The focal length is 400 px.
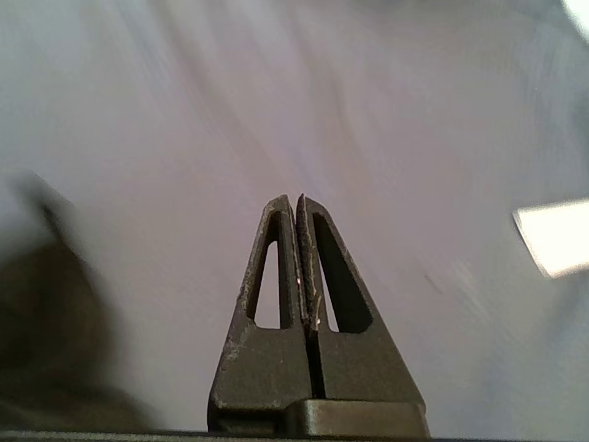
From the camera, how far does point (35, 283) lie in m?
0.23

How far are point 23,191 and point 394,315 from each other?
0.27 meters

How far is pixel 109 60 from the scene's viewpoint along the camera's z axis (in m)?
0.35

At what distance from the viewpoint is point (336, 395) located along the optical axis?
0.07 meters

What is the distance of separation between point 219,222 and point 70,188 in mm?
109

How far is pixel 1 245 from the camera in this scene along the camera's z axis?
9.36 inches

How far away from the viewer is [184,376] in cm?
22.8

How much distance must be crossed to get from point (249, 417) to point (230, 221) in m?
0.23

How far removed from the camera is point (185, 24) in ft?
1.32

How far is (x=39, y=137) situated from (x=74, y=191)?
0.06 meters

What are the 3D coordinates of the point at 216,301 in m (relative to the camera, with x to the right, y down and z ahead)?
(-0.051, 0.053, 0.254)

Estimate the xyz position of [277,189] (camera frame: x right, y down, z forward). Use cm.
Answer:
(-1.4, -2.5, 31.2)

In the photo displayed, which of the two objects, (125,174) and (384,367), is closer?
(384,367)

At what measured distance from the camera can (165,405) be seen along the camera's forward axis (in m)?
0.22

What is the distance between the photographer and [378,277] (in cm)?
29.1

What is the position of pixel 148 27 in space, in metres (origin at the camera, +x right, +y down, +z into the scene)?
(-0.149, -0.196, 0.389)

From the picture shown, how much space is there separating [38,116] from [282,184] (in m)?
0.20

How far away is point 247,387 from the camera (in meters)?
0.07
